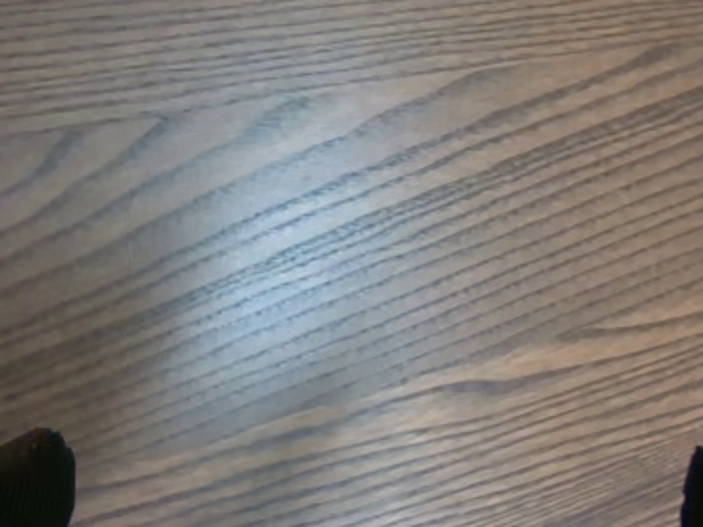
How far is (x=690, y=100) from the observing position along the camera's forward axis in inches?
11.87

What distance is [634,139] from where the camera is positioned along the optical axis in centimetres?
29.1

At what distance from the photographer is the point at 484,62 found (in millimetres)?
275

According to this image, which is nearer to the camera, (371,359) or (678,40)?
(371,359)

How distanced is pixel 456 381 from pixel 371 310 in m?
0.05

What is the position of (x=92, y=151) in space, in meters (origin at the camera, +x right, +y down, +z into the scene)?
(-0.092, -0.040, 0.233)

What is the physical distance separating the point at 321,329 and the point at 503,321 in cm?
7.8

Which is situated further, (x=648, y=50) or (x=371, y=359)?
(x=648, y=50)

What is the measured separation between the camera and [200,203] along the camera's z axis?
24.1cm

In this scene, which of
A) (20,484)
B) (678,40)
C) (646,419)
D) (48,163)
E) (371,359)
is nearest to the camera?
(20,484)

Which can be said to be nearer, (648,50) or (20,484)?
(20,484)

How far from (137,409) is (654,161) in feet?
0.81

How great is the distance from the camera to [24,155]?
22.7 cm

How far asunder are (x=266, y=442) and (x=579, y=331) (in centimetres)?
14.0

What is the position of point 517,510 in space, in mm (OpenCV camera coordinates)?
(68, 101, 263)

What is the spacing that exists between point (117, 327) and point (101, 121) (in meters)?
0.07

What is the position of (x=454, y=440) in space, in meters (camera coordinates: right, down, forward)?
(0.042, 0.071, 0.259)

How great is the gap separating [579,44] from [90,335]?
0.787ft

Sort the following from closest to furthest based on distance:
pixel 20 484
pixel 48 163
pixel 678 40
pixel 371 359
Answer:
1. pixel 20 484
2. pixel 48 163
3. pixel 371 359
4. pixel 678 40

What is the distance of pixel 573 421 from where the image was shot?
10.73 inches

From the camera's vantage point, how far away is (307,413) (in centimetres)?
24.5

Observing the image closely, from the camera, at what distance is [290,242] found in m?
0.25

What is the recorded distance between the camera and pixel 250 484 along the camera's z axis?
9.36 inches
